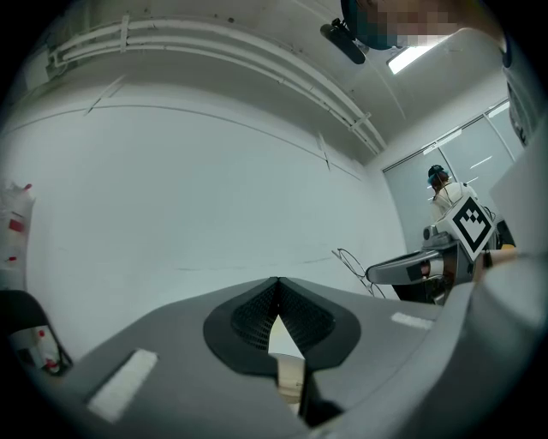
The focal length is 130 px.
Between the surface at x=290, y=146 and the surface at x=220, y=118, the greater distance from the camera belongs to the surface at x=290, y=146.
Between the surface at x=336, y=243 and the surface at x=223, y=212, the one closer to the camera is the surface at x=223, y=212.
The surface at x=306, y=195 is at a depth of 99.8 cm.
The real-world distance between the surface at x=223, y=212 and the surface at x=336, y=243 is approximately 89.0 cm.
The depth of the surface at x=187, y=217 is 55.2 cm.
The camera is separated from the surface at x=354, y=118 by 133.2 cm.
The surface at x=306, y=195 lies at a distance from the surface at x=187, y=217 of about 82.3 cm.
